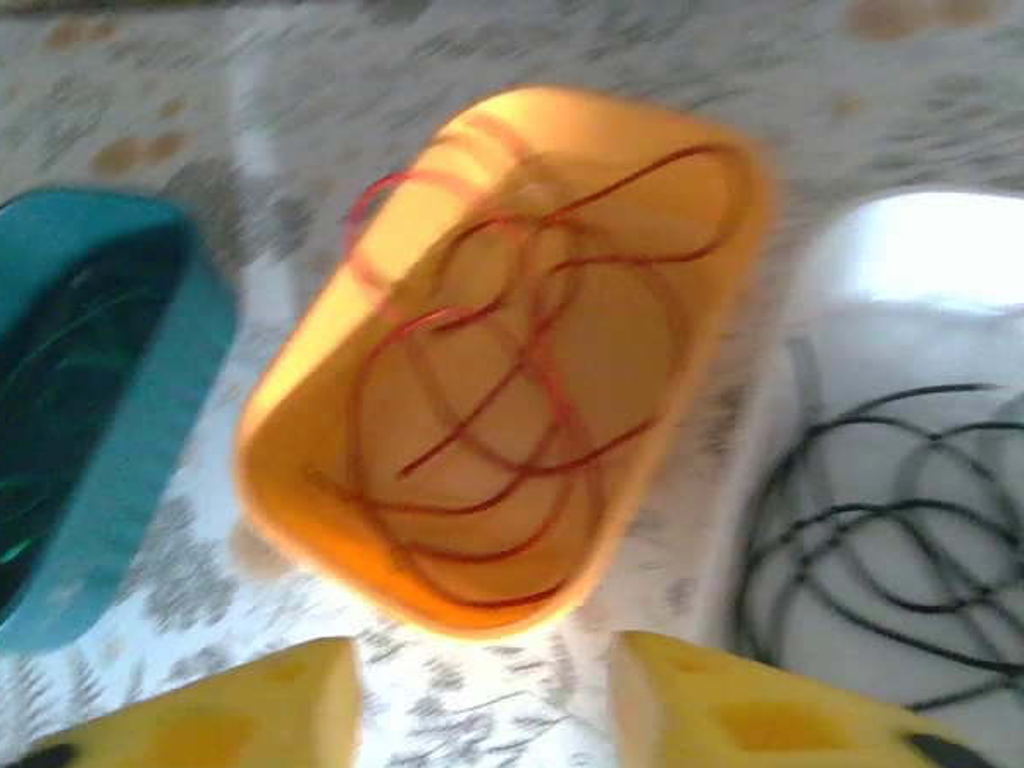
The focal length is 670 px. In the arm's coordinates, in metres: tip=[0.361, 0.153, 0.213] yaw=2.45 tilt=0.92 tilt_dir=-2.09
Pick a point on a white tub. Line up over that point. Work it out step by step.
White tub: pixel (938, 241)
Where the gripper would land: (596, 718)
Error right in the picture: about 0.156 m
Error up in the picture: about 0.166 m
Picture right, in the arm's axes = (cos(yaw), sin(yaw)) = (cos(2.45), sin(2.45)) = (-0.770, 0.638)
Picture up, in the arm's axes = (-sin(yaw), cos(yaw)) = (-0.638, -0.770)
Move = error right * picture right + error up * picture up = 0.156 * (-0.770, 0.638) + 0.166 * (-0.638, -0.770) = (-0.226, -0.028) m
Goal = tip + move = (0.361, 0.153) + (-0.226, -0.028) = (0.135, 0.125) m
Length of the move = sqrt((-0.226)^2 + (-0.028)^2) = 0.228 m
Lined up before the move (within 0.02 m)? 0.228 >= 0.02, so no
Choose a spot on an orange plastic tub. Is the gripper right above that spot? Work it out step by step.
Orange plastic tub: pixel (732, 190)
Where the gripper would land: (596, 718)
Error right in the picture: about 0.083 m
Error up in the picture: about 0.202 m
Picture right, in the arm's axes = (cos(yaw), sin(yaw)) = (cos(2.45), sin(2.45)) = (-0.770, 0.638)
Picture up, in the arm's axes = (-sin(yaw), cos(yaw)) = (-0.638, -0.770)
Move = error right * picture right + error up * picture up = 0.083 * (-0.770, 0.638) + 0.202 * (-0.638, -0.770) = (-0.193, -0.103) m
Goal = tip + move = (0.361, 0.153) + (-0.193, -0.103) = (0.168, 0.050) m
Length of the move = sqrt((-0.193)^2 + (-0.103)^2) = 0.219 m
Lined up (within 0.02 m)? 0.219 >= 0.02, so no
